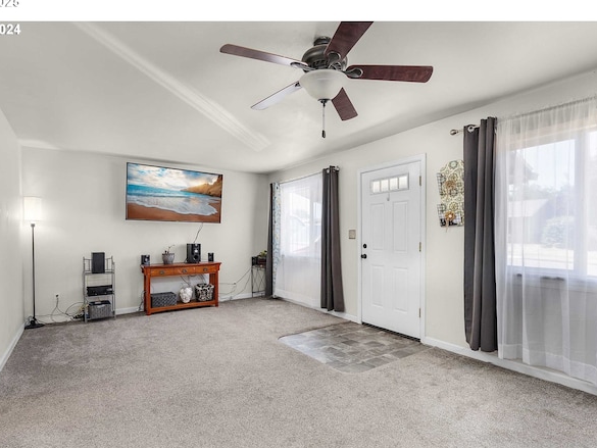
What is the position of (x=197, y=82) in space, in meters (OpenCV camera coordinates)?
(-0.79, -1.10, 2.65)

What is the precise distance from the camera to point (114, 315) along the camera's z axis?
477 centimetres

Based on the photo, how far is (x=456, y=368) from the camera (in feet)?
9.53

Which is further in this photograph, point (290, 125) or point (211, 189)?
point (211, 189)

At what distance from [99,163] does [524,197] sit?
530 centimetres

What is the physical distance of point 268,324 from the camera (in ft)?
14.5

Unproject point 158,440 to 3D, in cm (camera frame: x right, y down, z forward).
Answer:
(-79, 123, 192)

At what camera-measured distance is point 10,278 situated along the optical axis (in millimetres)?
3527

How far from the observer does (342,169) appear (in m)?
4.77

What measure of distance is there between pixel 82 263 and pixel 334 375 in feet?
13.1

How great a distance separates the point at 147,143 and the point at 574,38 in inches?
168

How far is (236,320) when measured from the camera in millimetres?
4567

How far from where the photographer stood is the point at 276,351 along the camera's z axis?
11.0ft

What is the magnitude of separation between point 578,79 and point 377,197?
2167 millimetres

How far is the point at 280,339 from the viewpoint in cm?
377

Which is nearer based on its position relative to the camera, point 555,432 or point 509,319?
point 555,432

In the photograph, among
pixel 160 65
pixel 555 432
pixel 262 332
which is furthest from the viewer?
pixel 262 332

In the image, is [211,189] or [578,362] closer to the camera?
[578,362]

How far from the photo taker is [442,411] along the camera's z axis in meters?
2.21

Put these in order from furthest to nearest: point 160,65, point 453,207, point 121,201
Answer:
point 121,201, point 453,207, point 160,65

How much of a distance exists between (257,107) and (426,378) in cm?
249

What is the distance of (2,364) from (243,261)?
3734 millimetres

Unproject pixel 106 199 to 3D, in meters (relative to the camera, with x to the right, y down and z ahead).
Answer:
(-2.84, -0.36, 5.04)
